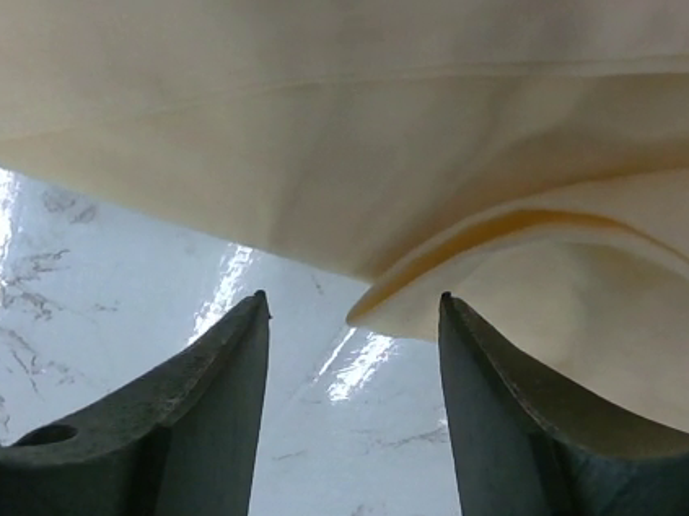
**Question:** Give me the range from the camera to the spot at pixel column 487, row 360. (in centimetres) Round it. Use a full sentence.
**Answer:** The spot at pixel column 487, row 360 is at a depth of 10cm.

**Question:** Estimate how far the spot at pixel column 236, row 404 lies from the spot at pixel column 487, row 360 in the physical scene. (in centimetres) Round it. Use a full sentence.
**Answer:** The spot at pixel column 487, row 360 and the spot at pixel column 236, row 404 are 4cm apart.

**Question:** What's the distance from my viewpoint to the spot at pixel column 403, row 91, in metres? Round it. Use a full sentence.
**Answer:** The distance from the camera to the spot at pixel column 403, row 91 is 0.12m.

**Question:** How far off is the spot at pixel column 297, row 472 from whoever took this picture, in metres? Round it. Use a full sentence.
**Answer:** The camera sees the spot at pixel column 297, row 472 at a depth of 0.25m.

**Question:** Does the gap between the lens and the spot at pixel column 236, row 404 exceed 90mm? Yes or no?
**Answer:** yes

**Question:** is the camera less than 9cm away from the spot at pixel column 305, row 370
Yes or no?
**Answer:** no

